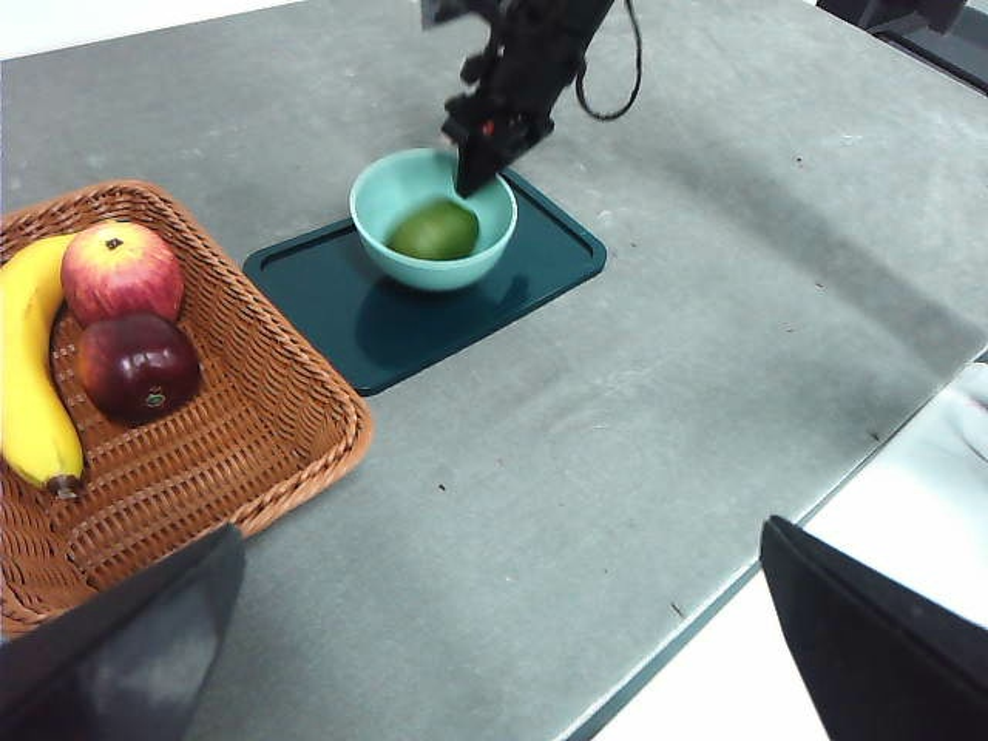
distance from camera to the banana at 31,388 = 397 millimeters
the dull green avocado at 434,232 left-right offset = Left 55 millimeters
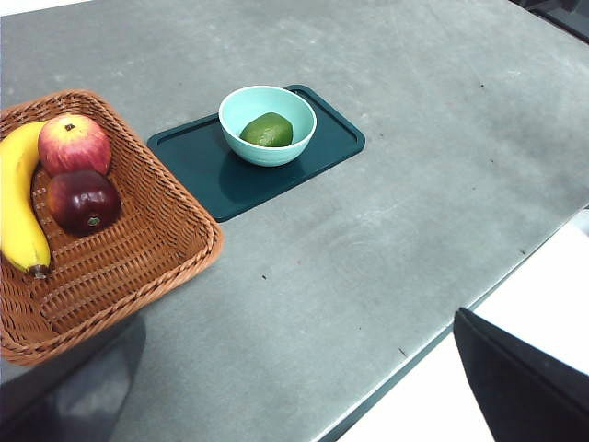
distance from camera to the dark maroon fruit at 84,202 = 400 millimeters
the red apple at 75,142 left-right offset = Left 230 millimeters
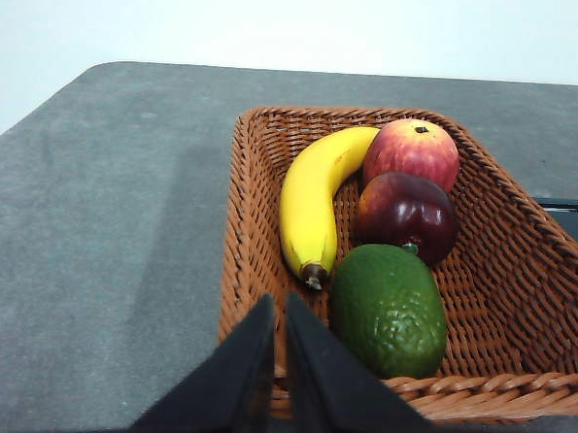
distance from camera to the red-orange apple at 412,152 = 316 millimeters
the dark maroon fruit at 408,214 left-right offset = Right 77 millimeters
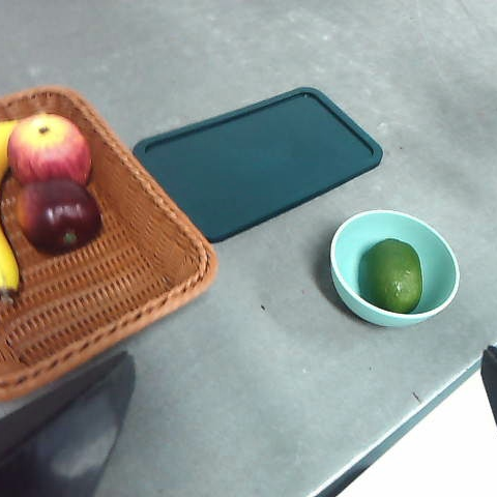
distance from camera to the avocado at 390,275 = 436 millimeters
the glossy teal bowl at 351,239 left-right offset = Right 40 millimeters
